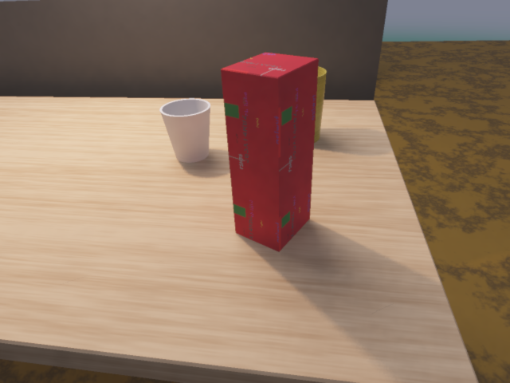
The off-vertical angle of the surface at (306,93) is 0°.
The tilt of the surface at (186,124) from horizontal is 82°.
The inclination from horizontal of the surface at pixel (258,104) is 90°.
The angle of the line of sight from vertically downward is 57°.
